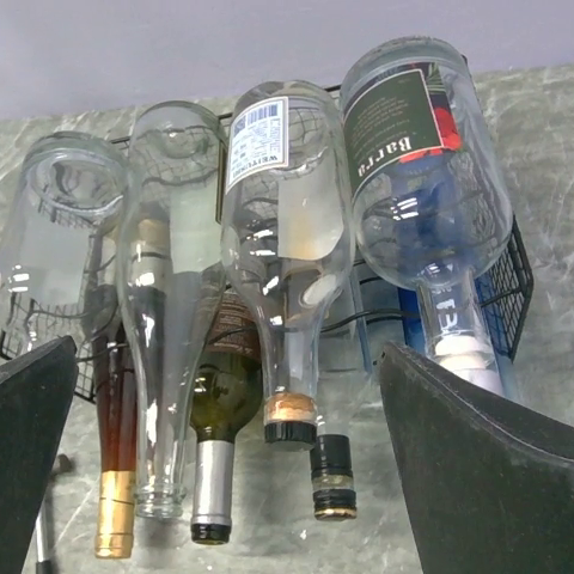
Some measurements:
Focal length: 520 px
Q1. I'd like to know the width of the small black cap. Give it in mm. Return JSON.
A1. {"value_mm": 27}

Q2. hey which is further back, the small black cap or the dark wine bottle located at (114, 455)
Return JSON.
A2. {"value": "dark wine bottle"}

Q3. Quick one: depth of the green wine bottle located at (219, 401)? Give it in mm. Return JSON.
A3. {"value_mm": 402}

